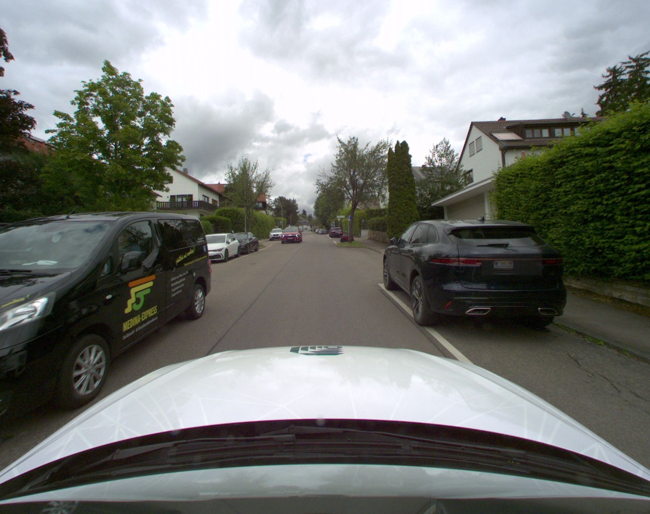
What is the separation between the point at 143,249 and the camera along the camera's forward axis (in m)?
4.65

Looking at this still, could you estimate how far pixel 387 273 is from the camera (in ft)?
25.6

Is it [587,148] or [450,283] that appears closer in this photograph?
[450,283]

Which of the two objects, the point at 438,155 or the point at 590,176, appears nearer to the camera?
the point at 590,176

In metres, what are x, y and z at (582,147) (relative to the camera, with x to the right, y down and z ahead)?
(4.70, -1.98, 5.87)

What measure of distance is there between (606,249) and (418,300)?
3.53m

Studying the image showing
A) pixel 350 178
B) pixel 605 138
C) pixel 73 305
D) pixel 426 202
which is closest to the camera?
pixel 73 305

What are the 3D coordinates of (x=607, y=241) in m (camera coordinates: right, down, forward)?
(4.84, -0.28, 5.71)

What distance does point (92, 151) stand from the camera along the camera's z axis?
46.2ft

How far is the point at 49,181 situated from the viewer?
1579cm

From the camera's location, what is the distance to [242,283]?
30.2ft

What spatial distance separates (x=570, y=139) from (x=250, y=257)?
14.4m

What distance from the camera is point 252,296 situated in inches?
284

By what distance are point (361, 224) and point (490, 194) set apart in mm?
33028

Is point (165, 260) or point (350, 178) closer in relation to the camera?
point (165, 260)

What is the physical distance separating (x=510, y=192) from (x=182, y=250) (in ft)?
26.2

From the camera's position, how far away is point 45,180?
15.6 meters

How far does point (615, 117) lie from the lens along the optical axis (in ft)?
17.2

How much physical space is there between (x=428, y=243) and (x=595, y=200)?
10.5 ft

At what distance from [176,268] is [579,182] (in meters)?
7.24

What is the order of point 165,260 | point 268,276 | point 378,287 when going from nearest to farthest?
point 165,260
point 378,287
point 268,276

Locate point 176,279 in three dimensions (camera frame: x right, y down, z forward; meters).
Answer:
(-2.19, 0.32, 4.65)

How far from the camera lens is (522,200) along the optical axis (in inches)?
308
